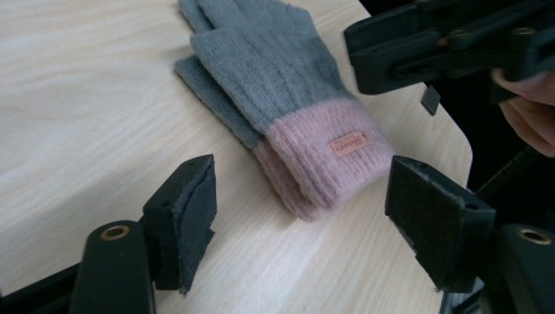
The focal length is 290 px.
From the camera, how far is point (x=443, y=35)? Don't use digits.
thirteen centimetres
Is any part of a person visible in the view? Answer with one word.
Yes
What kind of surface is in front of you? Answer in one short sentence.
It is a light wood-grain tabletop.
What's the spatial distance between the gloves near (x=288, y=84) and point (x=367, y=237)? Don't use digits.
eleven centimetres
Distance of point (x=367, y=237) from the lens? Don't use digits.
nineteen centimetres
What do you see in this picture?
A pair of grey knitted gloves with pink cuffs lies on a light wooden surface between black gripper fingers, with part of a person's hand at the right edge.
